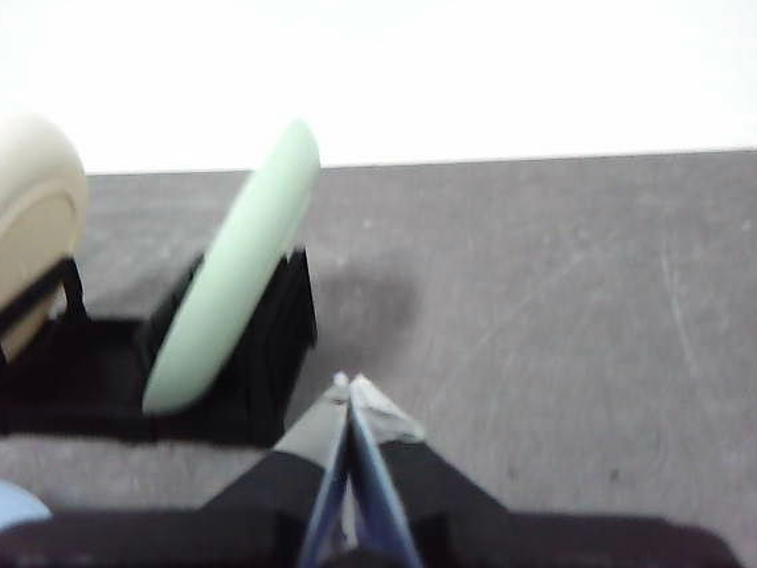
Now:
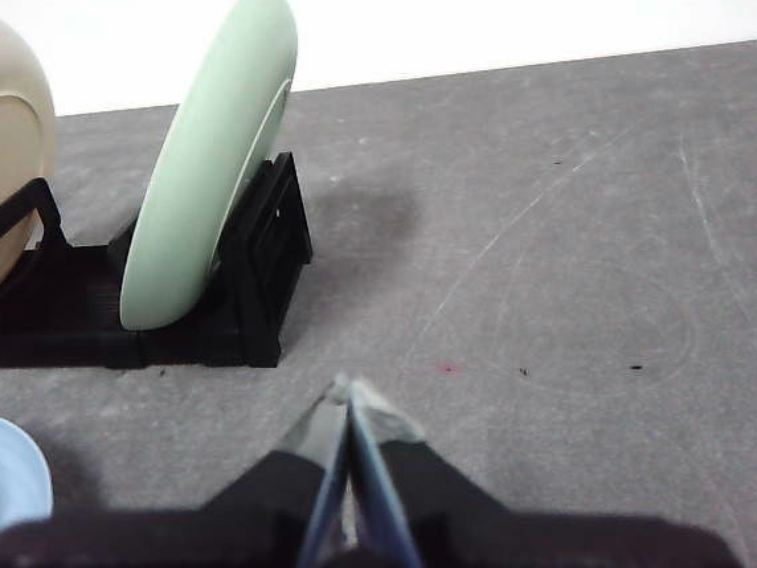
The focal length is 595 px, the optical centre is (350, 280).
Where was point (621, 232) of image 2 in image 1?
[605, 338]
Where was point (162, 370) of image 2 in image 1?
[172, 448]
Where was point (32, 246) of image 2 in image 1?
[53, 317]
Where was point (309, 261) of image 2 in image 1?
[313, 345]
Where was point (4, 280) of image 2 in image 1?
[26, 349]
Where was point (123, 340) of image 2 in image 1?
[137, 417]
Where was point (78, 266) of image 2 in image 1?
[97, 340]
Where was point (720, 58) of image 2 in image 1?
[704, 166]
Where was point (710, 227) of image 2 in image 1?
[686, 338]
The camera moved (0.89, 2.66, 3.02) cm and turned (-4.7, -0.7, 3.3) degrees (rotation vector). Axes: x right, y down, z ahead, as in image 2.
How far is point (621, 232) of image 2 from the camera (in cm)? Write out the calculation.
In image 1: (605, 338)
Lens distortion: small
Corrected for the turn = (605, 338) rotated by (4.7, 0.7, -3.3) degrees = (614, 274)
Parallax in y = 274 - 232 = 42 px
Pixels from centre = 274 - 280 = -6 px
Depth = (focal length * move down - pixels from centre * move ahead) / parallax = (595 * 2.66 - (-6) * 3.02) / 42 = (1582.7 - (-18.12)) / 42 = 1600.82 / 42 = 38.1 cm
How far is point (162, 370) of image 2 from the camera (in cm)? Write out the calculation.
In image 1: (172, 448)
Lens distortion: small
Corrected for the turn = (172, 448) rotated by (4.7, 0.7, -3.3) degrees = (192, 405)
Parallax in y = 405 - 370 = 35 px
Pixels from centre = 405 - 280 = 125 px
Depth = (focal length * move down - pixels from centre * move ahead) / parallax = (595 * 2.66 - 125 * 3.02) / 35 = (1582.7 - 377.5) / 35 = 1205.2 / 35 = 34.4 cm
